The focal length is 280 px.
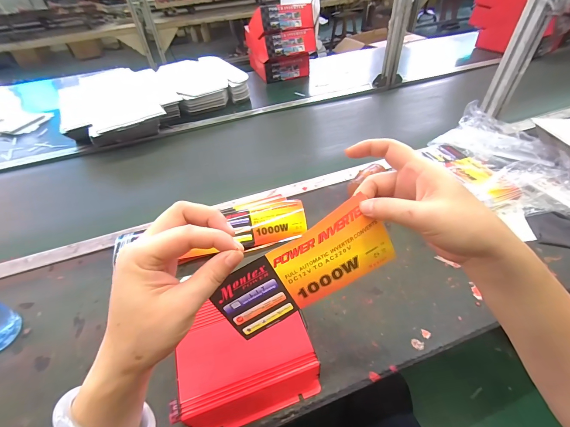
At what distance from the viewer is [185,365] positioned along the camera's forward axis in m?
0.362

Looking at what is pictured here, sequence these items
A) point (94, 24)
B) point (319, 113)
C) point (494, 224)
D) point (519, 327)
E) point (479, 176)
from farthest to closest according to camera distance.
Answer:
point (94, 24) > point (319, 113) > point (479, 176) > point (519, 327) > point (494, 224)

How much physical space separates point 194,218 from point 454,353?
4.097 ft

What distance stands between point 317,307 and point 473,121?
0.640 metres

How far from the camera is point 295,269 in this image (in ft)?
0.829

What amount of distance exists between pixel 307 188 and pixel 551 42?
4.000 feet

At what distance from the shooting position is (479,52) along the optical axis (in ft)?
4.123

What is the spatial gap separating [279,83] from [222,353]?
104.8 cm

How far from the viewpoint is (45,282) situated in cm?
51.9

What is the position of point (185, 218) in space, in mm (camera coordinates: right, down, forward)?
(-80, 4, 227)

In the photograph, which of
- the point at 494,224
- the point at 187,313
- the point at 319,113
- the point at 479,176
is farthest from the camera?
the point at 319,113

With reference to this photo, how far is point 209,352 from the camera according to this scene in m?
0.383

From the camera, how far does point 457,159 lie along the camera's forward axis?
67.5 centimetres

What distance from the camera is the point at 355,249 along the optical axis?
26.1cm

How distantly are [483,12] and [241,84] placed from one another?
1101 mm

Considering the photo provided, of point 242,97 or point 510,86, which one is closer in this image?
point 510,86

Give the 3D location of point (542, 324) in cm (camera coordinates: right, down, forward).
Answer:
(20.8, 9.0, 23.0)

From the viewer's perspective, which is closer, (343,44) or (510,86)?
(510,86)

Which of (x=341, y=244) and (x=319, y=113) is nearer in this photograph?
(x=341, y=244)

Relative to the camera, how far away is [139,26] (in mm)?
2112

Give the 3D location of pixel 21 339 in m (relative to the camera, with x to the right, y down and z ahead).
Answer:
(-0.426, 0.204, 0.459)

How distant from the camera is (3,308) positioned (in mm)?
461

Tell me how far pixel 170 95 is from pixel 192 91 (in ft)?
0.226
